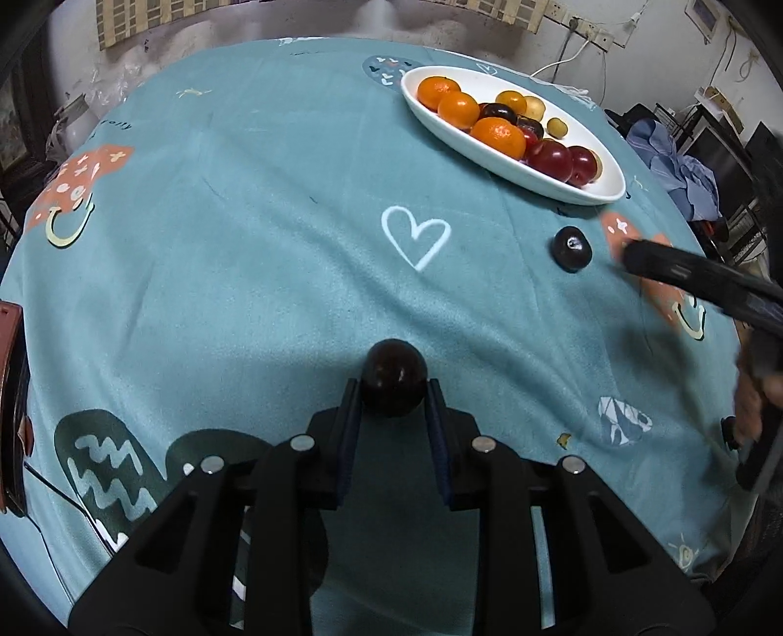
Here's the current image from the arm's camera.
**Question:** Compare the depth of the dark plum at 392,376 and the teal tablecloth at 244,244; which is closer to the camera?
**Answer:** the dark plum

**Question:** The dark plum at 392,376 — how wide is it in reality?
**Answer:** 1.0 inches

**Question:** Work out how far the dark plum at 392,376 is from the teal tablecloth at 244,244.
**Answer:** 4.3 inches

